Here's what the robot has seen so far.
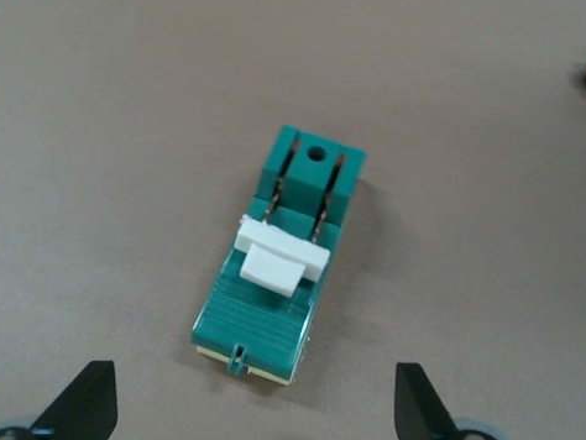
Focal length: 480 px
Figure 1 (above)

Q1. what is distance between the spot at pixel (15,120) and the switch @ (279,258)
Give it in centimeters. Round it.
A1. The switch @ (279,258) lies at a distance from the spot at pixel (15,120) of about 19cm.

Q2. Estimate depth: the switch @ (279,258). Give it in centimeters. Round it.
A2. The depth at the switch @ (279,258) is 19cm.

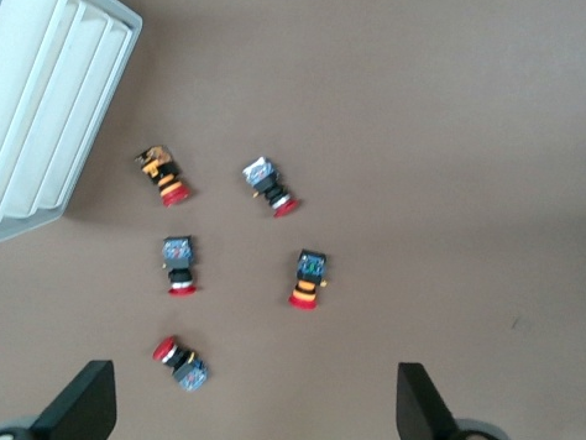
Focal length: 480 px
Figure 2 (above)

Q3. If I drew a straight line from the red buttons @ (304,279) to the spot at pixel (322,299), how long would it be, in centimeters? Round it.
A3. The direct distance between the red buttons @ (304,279) and the spot at pixel (322,299) works out to 5cm.

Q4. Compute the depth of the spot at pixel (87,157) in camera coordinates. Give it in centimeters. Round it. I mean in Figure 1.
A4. Measured from the camera, the spot at pixel (87,157) is 26cm away.

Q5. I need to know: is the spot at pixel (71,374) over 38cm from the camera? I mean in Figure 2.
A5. yep

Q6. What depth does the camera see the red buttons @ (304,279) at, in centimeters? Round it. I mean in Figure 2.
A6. As far as I can tell, the red buttons @ (304,279) are 64cm from the camera.

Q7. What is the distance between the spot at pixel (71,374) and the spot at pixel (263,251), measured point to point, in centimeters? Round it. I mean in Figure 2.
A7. Going straight from the spot at pixel (71,374) to the spot at pixel (263,251) covers 34cm.

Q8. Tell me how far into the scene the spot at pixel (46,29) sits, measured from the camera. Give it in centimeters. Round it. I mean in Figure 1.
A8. The spot at pixel (46,29) lies at roughly 31cm from the camera.

